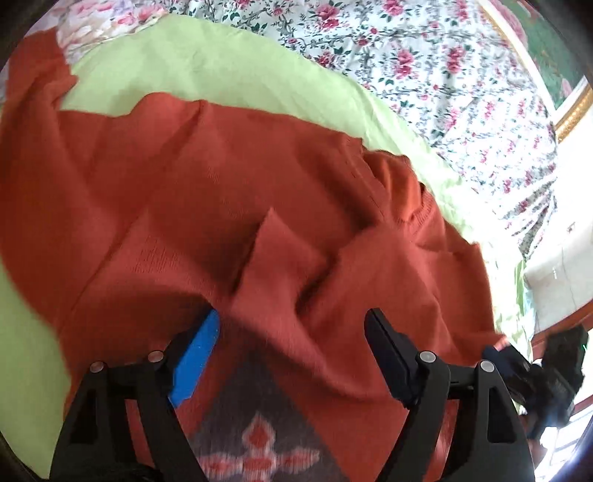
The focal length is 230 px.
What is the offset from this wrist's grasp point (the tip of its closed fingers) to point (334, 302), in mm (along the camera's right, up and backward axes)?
(28, 0, -13)

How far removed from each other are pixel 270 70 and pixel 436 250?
332 millimetres

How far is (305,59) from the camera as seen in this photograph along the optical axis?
0.898 feet

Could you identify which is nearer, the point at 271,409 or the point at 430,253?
the point at 271,409

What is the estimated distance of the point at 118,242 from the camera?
8.9cm

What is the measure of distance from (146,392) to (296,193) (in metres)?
0.158

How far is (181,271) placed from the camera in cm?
10.3

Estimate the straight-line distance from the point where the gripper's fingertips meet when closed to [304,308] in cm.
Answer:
1.0

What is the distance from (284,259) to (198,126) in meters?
0.119

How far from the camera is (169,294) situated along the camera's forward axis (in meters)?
0.095

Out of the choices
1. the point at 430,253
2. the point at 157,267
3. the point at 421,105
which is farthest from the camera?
the point at 421,105

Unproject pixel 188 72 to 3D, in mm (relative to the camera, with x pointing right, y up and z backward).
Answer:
(-118, 201, -181)

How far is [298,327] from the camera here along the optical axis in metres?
0.125

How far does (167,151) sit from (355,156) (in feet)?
0.584

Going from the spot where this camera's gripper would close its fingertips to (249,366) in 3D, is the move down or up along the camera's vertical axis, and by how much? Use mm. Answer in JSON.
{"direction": "down", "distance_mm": 25}

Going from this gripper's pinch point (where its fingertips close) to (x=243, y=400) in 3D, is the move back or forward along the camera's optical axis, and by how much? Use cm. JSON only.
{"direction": "back", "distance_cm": 3.7}

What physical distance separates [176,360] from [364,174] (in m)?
0.216

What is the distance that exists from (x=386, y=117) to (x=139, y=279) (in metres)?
0.399

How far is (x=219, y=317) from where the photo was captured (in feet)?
0.351

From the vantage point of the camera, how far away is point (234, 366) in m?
0.101

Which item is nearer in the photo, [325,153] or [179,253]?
[179,253]

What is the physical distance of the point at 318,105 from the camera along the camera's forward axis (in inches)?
10.00

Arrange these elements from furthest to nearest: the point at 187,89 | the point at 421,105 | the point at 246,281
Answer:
the point at 421,105, the point at 187,89, the point at 246,281

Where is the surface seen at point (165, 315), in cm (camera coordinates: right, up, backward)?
(-5.9, -3.1, -9.3)

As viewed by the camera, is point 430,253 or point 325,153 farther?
point 430,253

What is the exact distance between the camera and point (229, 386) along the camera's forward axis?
9.4 centimetres

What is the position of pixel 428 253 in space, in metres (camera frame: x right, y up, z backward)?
(0.171, -0.005, -0.252)
